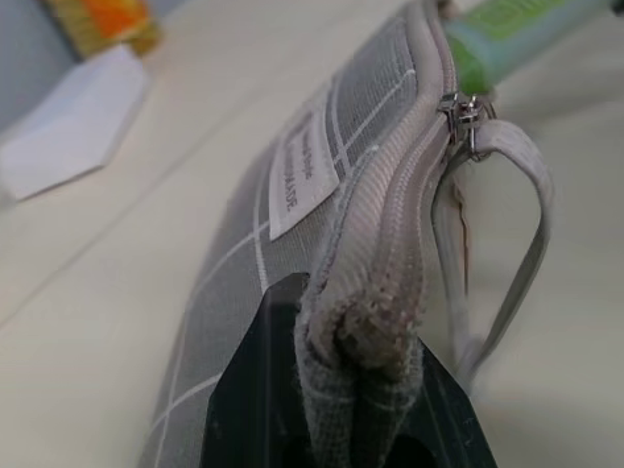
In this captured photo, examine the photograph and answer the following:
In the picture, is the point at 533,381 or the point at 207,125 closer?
the point at 533,381

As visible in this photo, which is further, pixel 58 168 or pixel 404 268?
pixel 58 168

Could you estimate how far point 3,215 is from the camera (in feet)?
1.19

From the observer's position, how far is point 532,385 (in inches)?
5.37

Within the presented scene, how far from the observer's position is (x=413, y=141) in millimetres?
86

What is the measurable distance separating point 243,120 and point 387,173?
0.27 meters

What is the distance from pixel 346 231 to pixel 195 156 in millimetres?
270

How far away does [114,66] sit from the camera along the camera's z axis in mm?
426

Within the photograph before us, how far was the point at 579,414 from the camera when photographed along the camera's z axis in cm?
12.8

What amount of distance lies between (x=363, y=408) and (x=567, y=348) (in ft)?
0.33

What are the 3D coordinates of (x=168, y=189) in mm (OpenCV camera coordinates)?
(-84, -26, 299)

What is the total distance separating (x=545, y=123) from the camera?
0.21 metres

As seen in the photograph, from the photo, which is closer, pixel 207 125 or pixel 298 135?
pixel 298 135

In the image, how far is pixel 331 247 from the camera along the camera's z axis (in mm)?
67

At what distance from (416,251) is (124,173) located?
0.31 m

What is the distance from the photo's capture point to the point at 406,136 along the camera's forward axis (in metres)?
0.09

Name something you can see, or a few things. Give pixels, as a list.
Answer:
- grid pouch [304,264]

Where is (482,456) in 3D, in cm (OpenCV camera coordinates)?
(2.0, 2.6, 6.1)
